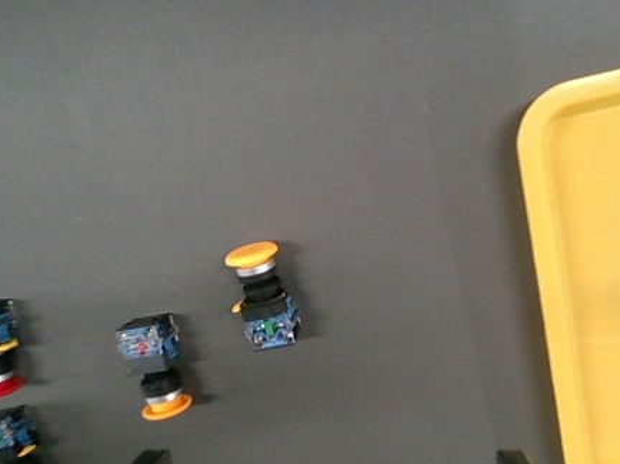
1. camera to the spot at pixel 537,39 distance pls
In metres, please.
I'd estimate 0.362m.
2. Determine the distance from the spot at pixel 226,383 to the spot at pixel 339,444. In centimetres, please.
Roughly 10.9cm.
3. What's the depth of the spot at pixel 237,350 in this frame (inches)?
About 17.9in from the camera.
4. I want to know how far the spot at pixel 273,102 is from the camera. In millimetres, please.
404mm or so.
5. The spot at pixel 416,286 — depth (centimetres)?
I'd say 41.4cm.
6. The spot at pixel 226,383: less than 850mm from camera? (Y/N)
Y
